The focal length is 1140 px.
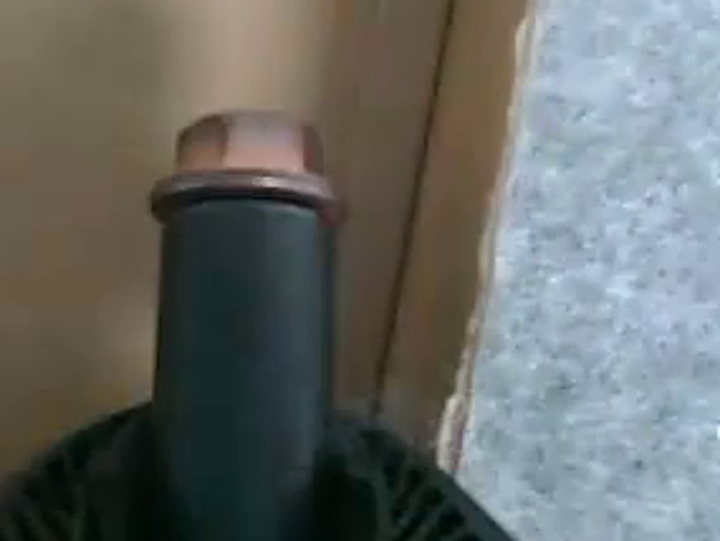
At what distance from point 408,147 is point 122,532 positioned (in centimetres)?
7.6

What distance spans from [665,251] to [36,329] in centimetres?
9.0

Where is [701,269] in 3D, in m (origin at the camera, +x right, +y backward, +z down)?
(0.049, -0.166, 0.000)

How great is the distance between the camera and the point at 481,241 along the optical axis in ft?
0.419

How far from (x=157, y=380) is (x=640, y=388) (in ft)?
0.256

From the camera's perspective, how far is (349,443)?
11.7 centimetres

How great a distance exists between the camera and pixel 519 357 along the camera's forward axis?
0.164 m

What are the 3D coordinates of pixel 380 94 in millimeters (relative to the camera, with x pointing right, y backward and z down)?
(3, -164, -25)

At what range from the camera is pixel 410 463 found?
113 millimetres

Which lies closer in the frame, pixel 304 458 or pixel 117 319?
pixel 304 458

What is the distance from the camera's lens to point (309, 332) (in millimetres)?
114

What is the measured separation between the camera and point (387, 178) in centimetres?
16.4

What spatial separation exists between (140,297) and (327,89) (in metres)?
0.040

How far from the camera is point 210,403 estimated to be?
11.1cm

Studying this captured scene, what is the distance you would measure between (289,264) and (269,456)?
19mm

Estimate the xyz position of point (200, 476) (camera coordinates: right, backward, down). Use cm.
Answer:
(-1.5, -11.1, 2.0)

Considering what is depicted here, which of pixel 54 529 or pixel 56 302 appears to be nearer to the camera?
pixel 54 529

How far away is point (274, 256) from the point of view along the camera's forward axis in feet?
0.371

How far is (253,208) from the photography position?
0.113 m

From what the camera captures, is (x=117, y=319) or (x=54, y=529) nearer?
(x=54, y=529)
